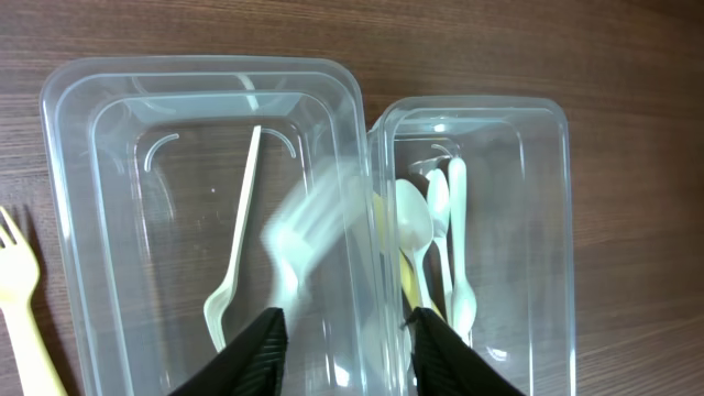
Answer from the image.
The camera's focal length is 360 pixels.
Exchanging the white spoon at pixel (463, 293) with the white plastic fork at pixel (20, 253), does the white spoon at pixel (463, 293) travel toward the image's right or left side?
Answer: left
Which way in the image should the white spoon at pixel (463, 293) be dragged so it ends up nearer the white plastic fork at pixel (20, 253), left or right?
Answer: left
